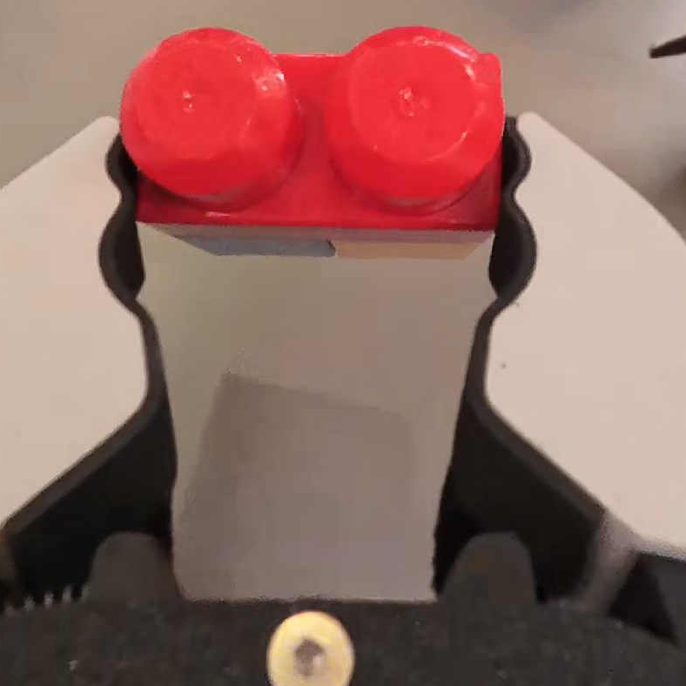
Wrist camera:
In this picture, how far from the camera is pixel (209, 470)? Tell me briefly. It's roughly 239 mm from the lens.
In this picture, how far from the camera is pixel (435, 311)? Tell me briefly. It's roughly 277 mm from the lens.
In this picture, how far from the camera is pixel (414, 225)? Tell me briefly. It's roughly 113 mm from the lens.
